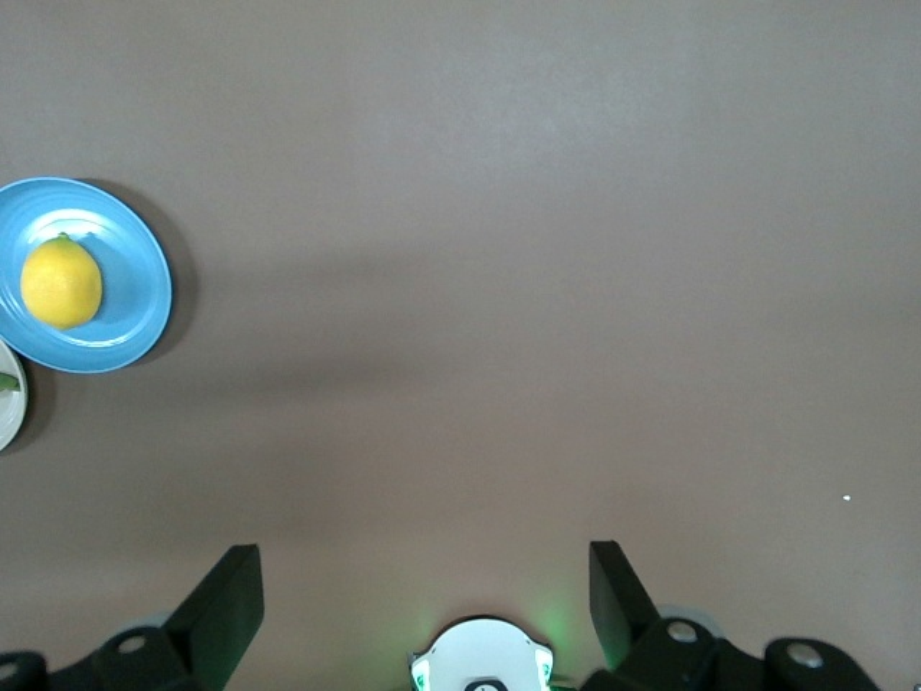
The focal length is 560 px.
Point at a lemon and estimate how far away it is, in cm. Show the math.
Position in the image: (62, 279)
Opposite edges: (32, 314), (90, 256)
Apparent size = sqrt((90 - 32)**2 + (314 - 256)**2) = 82 px
Real size ~ 7.5 cm
Distance from the camera = focal length * real size / apparent size = 560 * 7.5 / 82 = 51.2 cm
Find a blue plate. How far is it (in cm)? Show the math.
Position in the image: (39, 208)
Opposite edges: (85, 183), (85, 372)
Apparent size = 372 - 183 = 189 px
Real size ~ 19.5 cm
Distance from the camera = focal length * real size / apparent size = 560 * 19.5 / 189 = 57.8 cm
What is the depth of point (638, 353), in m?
0.62
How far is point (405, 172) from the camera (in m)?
0.56
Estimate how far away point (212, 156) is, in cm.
55.0
